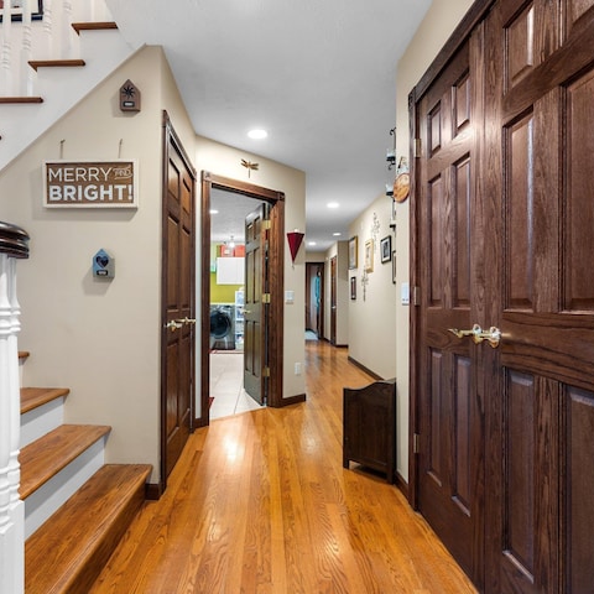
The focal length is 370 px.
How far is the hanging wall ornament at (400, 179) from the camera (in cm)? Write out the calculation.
Edge pixels: (404, 156), (400, 203)
Actual size ≈ 26.5 cm
Size in pixels = √((404 - 400)² + (203 - 156)²) = 47 px
Depth = focal length · actual size / size in pixels = 370 · 26.5 / 47 = 208.6 cm
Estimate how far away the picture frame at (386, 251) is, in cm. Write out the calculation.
Edge pixels: (386, 236), (386, 262)
Actual size ≈ 33.5 cm
Size in pixels = 262 - 236 = 26 px
Depth = focal length · actual size / size in pixels = 370 · 33.5 / 26 = 476.7 cm
